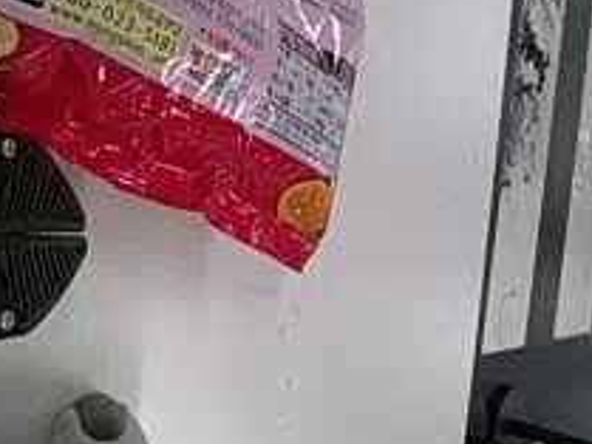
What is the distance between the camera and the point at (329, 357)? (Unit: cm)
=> 34.4 centimeters.
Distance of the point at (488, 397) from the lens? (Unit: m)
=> 2.353 meters.
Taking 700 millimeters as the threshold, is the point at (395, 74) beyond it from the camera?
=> No.
